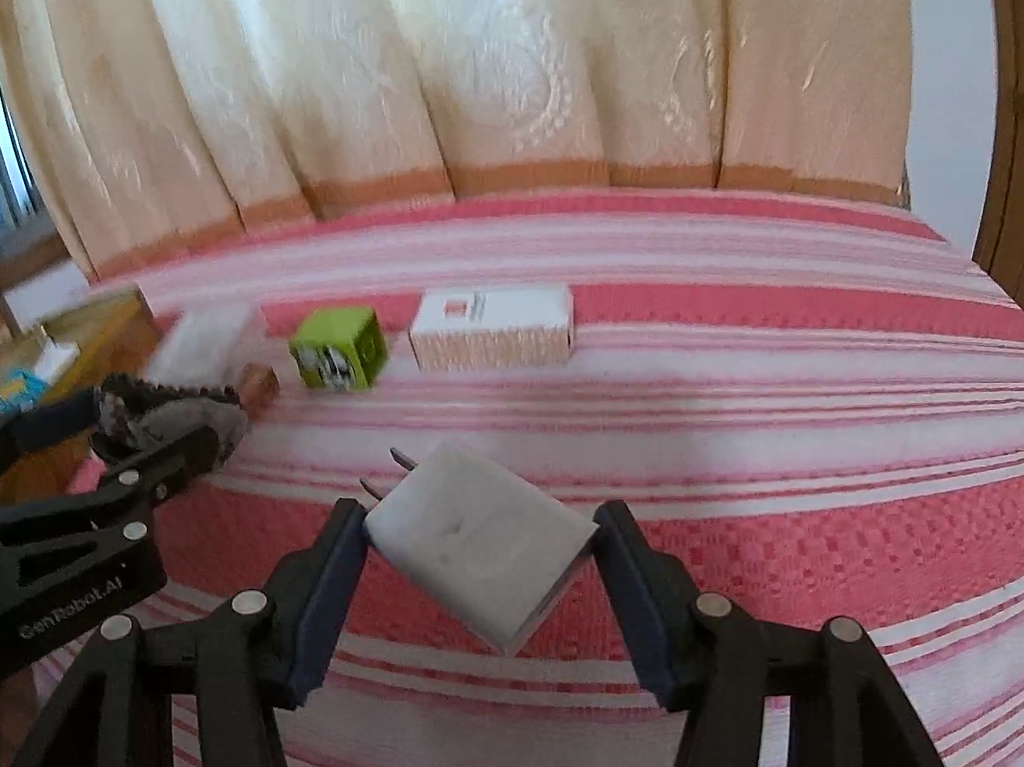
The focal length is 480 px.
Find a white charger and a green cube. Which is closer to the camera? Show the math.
White charger: pixel (481, 542), depth ≈ 10.5 cm
Green cube: pixel (338, 348), depth ≈ 22.7 cm
Compare the depths: 10.5 < 22.7
Closer to the camera: white charger
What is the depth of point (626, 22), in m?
0.314
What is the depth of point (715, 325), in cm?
24.3
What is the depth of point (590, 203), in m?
0.398
